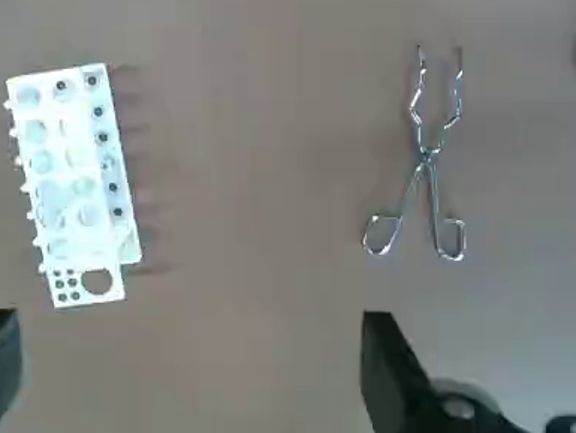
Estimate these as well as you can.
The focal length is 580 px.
<question>what's the forward distance to the test tube rack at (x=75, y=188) from the fingertips along the approach axis</question>
<answer>~37.8 cm</answer>
<question>Please report the left/right offset of the test tube rack from the gripper.</question>
<answer>13.7 cm to the left</answer>
